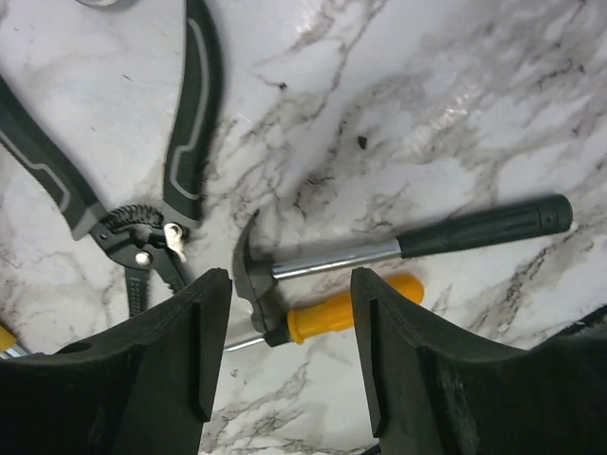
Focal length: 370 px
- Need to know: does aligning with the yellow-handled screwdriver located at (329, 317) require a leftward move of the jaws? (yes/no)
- no
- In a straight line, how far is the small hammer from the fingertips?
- I estimate 12.5 cm.
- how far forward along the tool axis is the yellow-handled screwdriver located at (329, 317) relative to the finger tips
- Looks like 1.1 cm.
